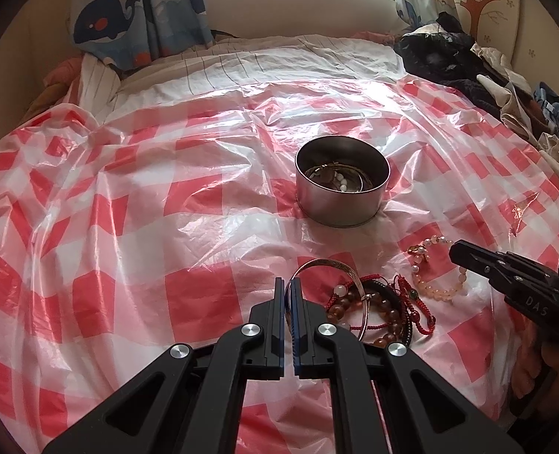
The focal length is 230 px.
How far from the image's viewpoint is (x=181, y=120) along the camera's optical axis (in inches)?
14.06

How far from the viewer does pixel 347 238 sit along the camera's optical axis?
216mm

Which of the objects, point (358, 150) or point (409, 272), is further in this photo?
point (358, 150)

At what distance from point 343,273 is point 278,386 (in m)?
0.108

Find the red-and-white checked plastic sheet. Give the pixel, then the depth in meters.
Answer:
(137,208), 0.205 meters

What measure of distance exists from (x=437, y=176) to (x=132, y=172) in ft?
1.270

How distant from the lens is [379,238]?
0.702 feet

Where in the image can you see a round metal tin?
(342, 188)

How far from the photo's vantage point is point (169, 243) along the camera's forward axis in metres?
0.178

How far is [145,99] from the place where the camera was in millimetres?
467

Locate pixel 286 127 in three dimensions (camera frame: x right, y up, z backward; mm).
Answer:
(10, 154, -328)

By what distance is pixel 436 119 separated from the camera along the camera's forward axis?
0.379 meters

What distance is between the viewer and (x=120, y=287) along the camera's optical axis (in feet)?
0.507

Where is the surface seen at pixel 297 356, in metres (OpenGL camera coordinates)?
(0.006, -0.046, -0.071)

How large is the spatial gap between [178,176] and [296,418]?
0.251m

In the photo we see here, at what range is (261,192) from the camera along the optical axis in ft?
0.774

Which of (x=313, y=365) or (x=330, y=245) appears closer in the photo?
(x=313, y=365)

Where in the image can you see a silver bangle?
[336,265]

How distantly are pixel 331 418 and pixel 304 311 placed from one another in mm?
93

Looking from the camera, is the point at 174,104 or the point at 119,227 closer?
the point at 119,227
